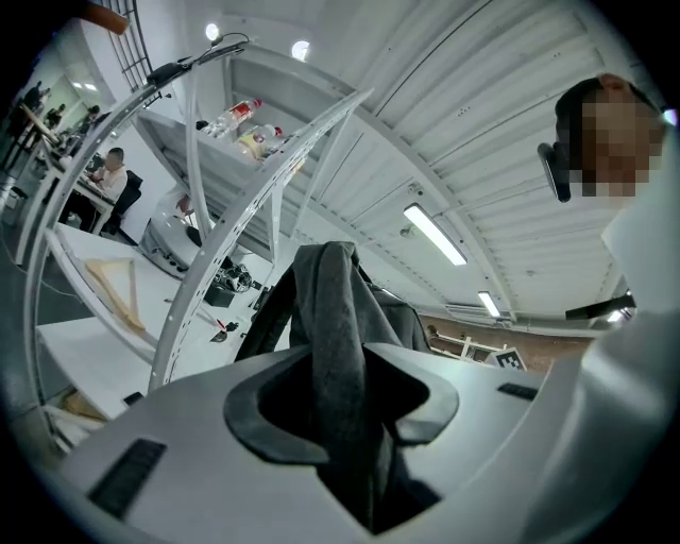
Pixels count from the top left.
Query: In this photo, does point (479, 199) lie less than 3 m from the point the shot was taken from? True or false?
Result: true
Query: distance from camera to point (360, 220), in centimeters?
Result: 306.0 cm
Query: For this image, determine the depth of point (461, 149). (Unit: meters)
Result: 1.053 m
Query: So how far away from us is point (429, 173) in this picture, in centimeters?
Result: 140.8 cm
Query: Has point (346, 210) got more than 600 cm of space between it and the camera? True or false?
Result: false
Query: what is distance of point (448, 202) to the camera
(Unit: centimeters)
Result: 152.9 cm
